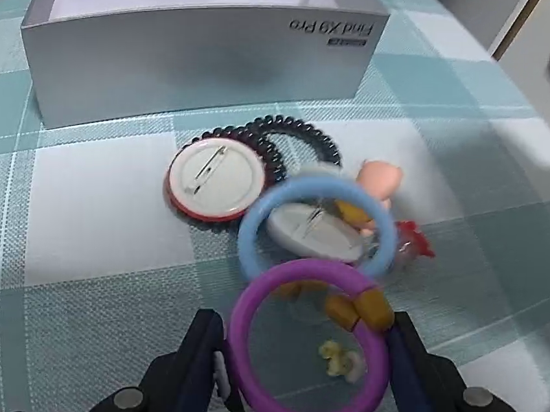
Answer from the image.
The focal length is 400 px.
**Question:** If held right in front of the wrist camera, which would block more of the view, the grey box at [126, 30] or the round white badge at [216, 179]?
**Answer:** the grey box

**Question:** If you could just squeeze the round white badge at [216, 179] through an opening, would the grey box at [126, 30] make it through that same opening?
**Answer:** no

